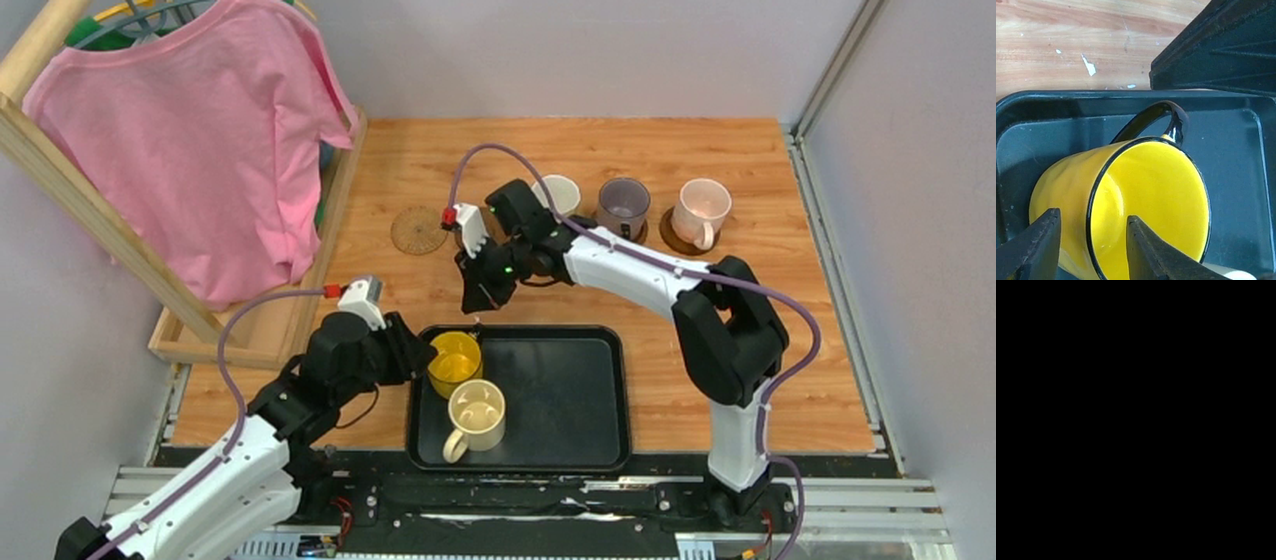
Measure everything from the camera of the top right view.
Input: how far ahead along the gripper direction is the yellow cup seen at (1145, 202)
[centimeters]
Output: Roughly 5.1 centimeters
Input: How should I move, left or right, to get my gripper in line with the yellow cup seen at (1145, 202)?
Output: Right
